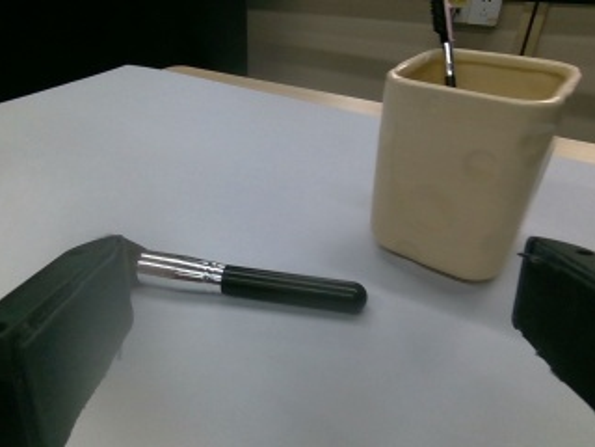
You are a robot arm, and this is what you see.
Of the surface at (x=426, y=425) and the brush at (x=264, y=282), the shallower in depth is the surface at (x=426, y=425).
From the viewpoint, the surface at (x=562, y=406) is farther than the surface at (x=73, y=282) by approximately 11.1 centimeters.
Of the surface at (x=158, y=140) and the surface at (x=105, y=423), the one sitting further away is the surface at (x=158, y=140).
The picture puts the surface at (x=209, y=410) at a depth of 17.6 centimeters.
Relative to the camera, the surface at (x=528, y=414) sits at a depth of 17.3 centimeters.
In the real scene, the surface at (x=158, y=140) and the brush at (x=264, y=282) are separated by 25.0 centimeters, point to point.
